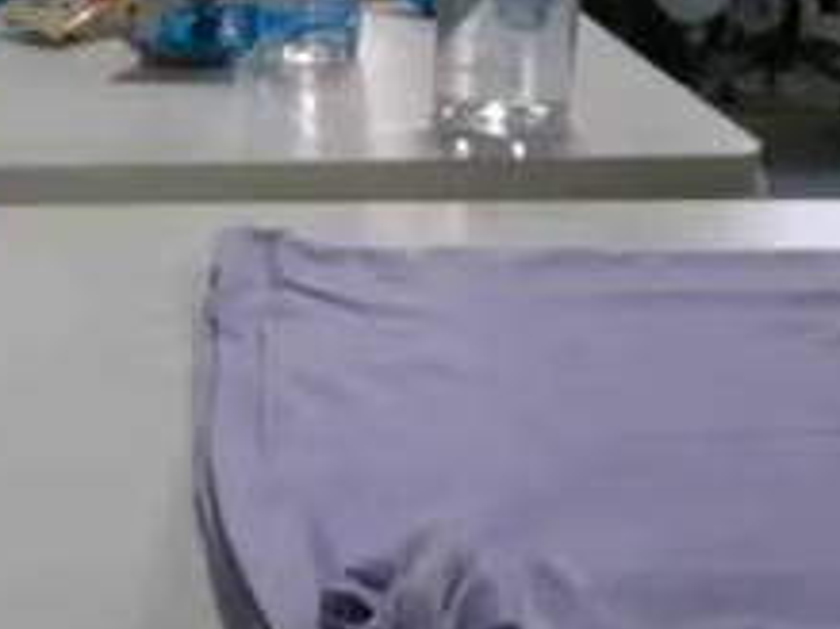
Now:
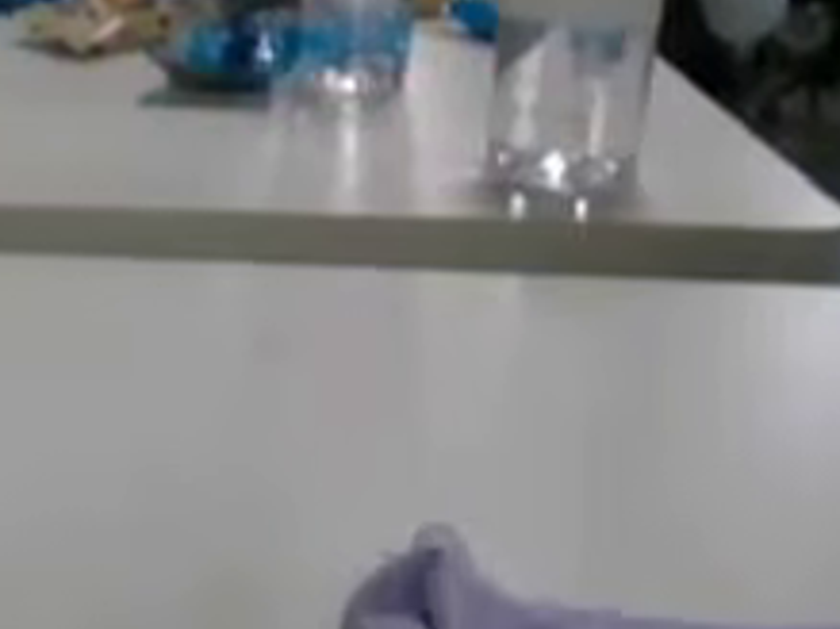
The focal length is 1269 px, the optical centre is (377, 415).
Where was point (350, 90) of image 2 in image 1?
[307, 61]
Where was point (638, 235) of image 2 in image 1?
[570, 167]
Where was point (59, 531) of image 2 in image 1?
[69, 408]
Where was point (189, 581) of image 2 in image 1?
[182, 438]
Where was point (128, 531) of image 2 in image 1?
[128, 405]
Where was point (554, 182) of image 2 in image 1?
[494, 127]
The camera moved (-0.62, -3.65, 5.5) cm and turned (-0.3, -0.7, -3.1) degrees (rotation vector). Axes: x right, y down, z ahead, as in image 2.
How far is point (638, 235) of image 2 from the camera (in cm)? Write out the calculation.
Same point in image 1: (570, 167)
Lens distortion: small
Corrected for the turn = (570, 167) rotated by (0.3, 0.7, 3.1) degrees = (599, 171)
Disparity in y = 171 - 235 = -64 px
Pixels from centre = 171 - 415 = -244 px
Depth = (focal length * move down - pixels from centre * move ahead) / disparity = (1269 * (-3.65) - (-244) * 5.5) / (-64) = (-4631.85 - (-1342)) / (-64) = -3289.85 / (-64) = 51.4 cm
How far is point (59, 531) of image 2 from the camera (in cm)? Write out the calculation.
Same point in image 1: (69, 408)
Lens distortion: small
Corrected for the turn = (69, 408) rotated by (0.3, 0.7, 3.1) degrees = (86, 385)
Disparity in y = 385 - 531 = -146 px
Pixels from centre = 385 - 415 = -30 px
Depth = (focal length * move down - pixels from centre * move ahead) / disparity = (1269 * (-3.65) - (-30) * 5.5) / (-146) = (-4631.85 - (-165)) / (-146) = -4466.85 / (-146) = 30.6 cm
